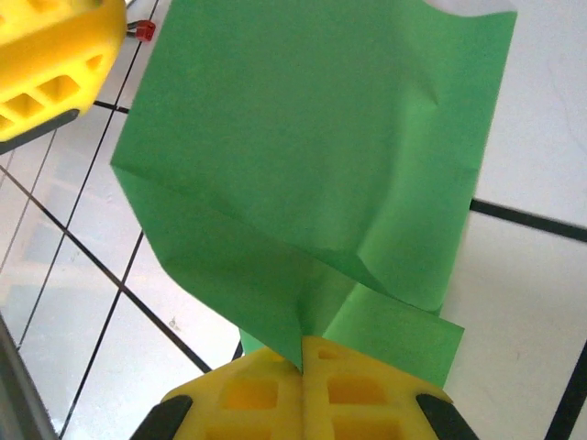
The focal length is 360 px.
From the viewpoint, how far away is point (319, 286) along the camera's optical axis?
89mm

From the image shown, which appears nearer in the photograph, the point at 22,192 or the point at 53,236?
the point at 53,236

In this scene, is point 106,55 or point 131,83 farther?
point 131,83

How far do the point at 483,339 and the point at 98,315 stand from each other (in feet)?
0.690

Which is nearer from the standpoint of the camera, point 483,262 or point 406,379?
point 406,379

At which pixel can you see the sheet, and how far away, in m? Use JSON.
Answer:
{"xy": [321, 156], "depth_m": 0.088}

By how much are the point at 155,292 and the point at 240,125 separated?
5.58 inches

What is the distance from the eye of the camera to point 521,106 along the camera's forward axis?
0.352 ft

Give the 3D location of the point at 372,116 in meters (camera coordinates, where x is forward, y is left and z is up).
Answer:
(0.095, -0.021, 0.028)

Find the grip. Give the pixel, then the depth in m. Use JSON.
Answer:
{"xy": [303, 352], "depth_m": 0.080}

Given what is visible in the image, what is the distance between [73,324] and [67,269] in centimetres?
4.4

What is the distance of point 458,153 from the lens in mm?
97

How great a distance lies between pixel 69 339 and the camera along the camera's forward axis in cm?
23.3

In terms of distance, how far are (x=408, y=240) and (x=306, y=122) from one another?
0.041 metres

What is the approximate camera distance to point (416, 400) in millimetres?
61

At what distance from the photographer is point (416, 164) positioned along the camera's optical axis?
97mm

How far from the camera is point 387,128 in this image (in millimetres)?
96

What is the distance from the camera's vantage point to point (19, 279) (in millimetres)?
306

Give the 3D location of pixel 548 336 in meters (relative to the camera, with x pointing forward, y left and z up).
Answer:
(0.092, -0.065, -0.029)
